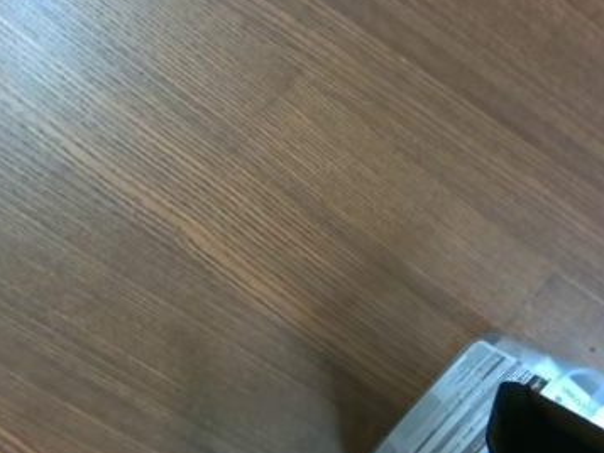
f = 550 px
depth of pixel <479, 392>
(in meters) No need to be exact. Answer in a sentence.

Seen from the camera, pixel <479, 392> lies at a depth of 0.26 meters.

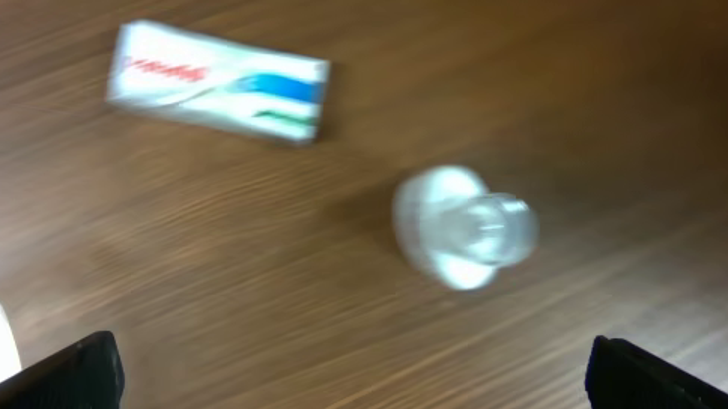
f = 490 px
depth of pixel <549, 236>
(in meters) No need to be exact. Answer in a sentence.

Seen from the camera, pixel <549, 236> lies at a depth of 0.34 meters.

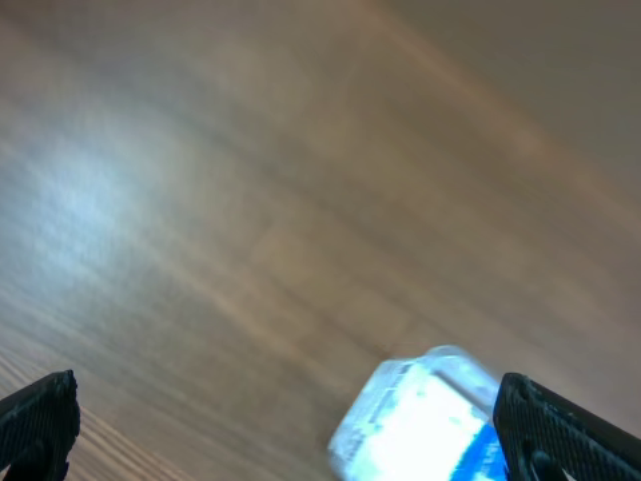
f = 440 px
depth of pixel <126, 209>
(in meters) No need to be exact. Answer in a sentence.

Seen from the camera, pixel <126, 209> lies at a depth of 0.36 meters.

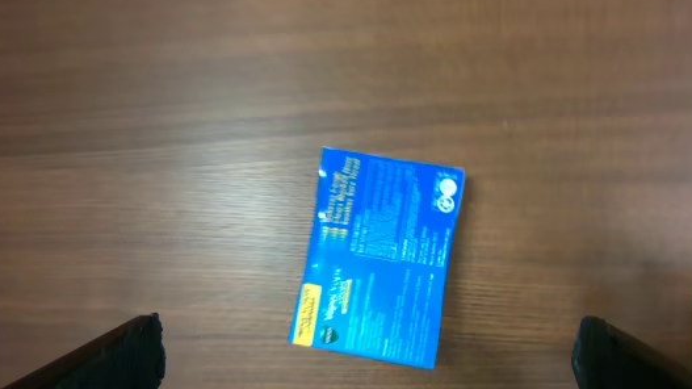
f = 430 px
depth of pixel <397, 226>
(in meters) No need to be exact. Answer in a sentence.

Seen from the camera, pixel <397, 226> lies at a depth of 0.23 meters.

